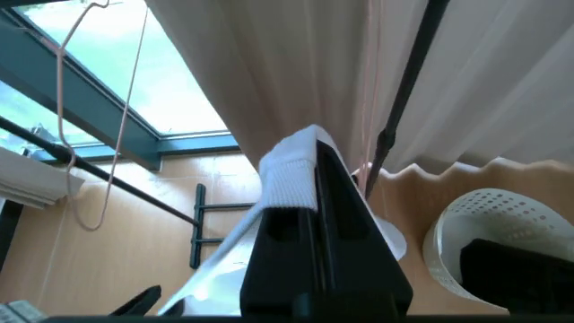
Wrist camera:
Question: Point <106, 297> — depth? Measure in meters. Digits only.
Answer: 1.360

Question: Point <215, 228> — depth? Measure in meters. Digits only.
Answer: 1.416

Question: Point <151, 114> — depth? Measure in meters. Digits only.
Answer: 1.392

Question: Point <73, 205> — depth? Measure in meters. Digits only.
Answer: 1.519

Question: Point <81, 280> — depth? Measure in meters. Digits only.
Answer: 1.409

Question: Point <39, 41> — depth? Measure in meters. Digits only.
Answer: 0.925

